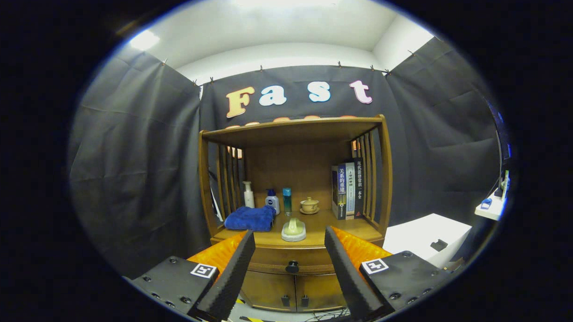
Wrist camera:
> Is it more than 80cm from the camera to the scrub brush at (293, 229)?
no
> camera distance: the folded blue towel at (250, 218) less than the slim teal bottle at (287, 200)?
yes
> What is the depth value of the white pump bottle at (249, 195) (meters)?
Around 0.682m.
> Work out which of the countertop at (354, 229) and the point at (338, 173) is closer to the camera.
The countertop at (354, 229) is nearer the lens.
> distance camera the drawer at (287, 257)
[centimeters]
Roughly 36.5cm.
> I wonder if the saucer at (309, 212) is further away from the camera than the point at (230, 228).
yes
